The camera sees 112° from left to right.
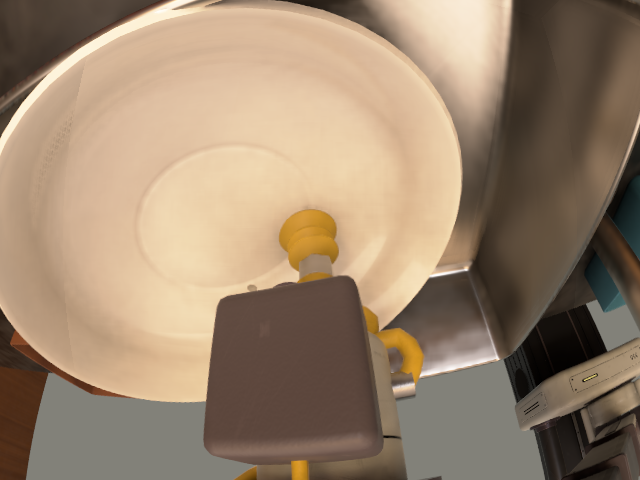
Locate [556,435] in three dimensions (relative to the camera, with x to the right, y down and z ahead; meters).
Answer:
(0.603, 0.498, 0.575)

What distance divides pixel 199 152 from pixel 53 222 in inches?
2.09

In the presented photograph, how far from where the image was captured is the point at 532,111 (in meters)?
0.113

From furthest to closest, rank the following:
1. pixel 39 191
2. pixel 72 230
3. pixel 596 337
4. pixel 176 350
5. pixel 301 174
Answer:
1. pixel 596 337
2. pixel 176 350
3. pixel 301 174
4. pixel 72 230
5. pixel 39 191

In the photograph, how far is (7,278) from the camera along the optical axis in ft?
0.201

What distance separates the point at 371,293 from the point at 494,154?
99mm

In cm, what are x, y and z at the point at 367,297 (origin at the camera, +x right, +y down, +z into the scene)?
(2.3, 2.7, 15.3)

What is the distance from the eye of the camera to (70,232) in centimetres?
8.6

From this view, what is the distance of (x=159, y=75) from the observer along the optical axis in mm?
67

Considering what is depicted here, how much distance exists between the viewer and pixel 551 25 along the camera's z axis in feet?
0.264

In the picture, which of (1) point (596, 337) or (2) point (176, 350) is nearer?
(2) point (176, 350)

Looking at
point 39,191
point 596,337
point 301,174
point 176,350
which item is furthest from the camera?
point 596,337

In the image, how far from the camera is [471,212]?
0.186 m

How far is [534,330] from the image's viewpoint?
0.846 metres

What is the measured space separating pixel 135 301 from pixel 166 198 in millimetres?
49

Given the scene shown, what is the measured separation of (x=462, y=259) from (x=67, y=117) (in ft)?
0.762

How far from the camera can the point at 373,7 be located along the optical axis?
103 mm

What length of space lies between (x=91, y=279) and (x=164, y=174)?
1.98 inches

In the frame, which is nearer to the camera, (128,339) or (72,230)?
(72,230)

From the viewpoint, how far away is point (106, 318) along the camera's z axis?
4.39 inches

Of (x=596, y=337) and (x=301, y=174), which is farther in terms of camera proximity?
(x=596, y=337)

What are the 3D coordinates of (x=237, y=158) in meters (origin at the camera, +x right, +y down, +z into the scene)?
(-0.027, -0.027, 0.103)

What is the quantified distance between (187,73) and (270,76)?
2.3 cm
